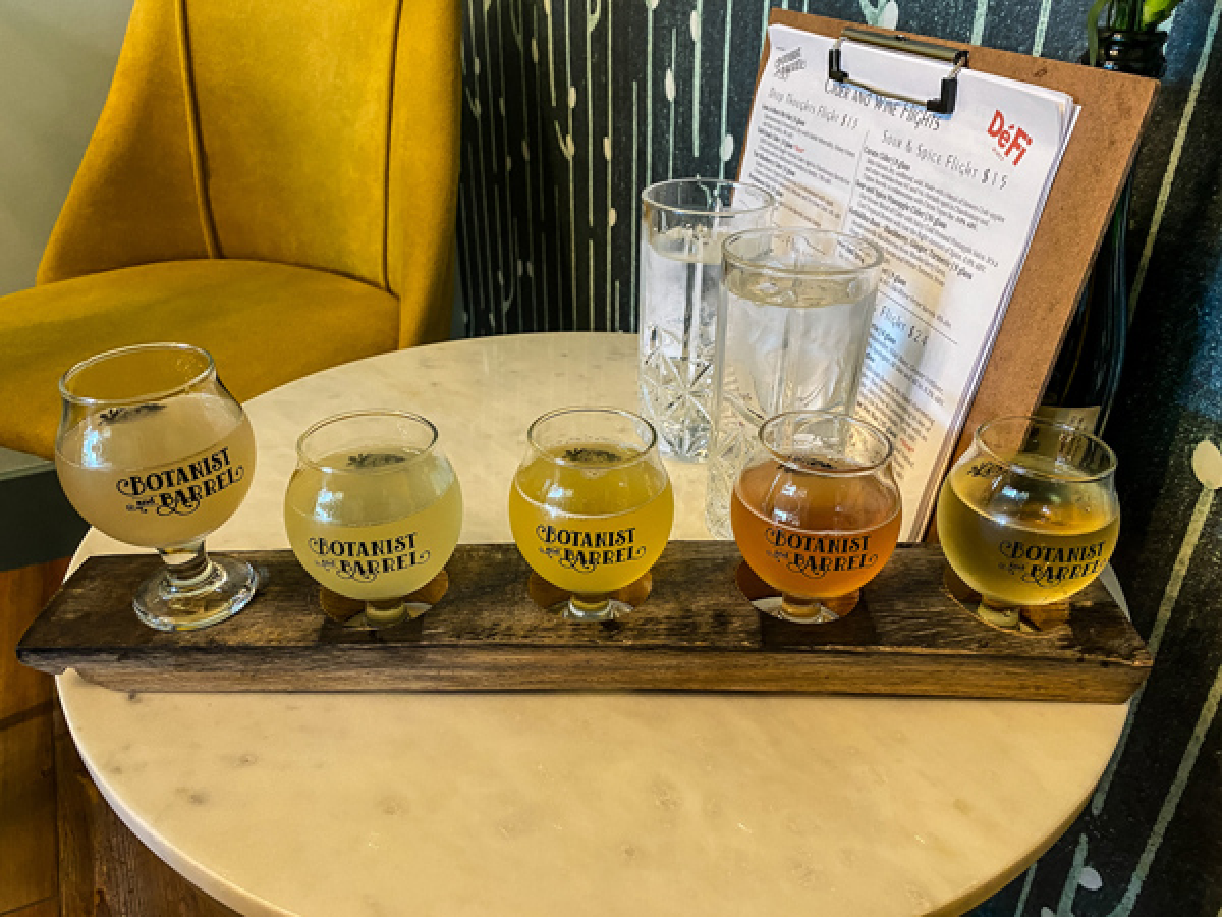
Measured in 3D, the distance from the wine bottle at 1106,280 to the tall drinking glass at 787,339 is 0.165 m.
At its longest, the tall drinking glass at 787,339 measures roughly 0.174 m.
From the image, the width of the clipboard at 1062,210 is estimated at 0.186 m.
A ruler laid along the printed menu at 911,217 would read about 0.266 m.
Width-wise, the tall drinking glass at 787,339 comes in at 0.081 m.
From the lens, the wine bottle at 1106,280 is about 0.685 m away.
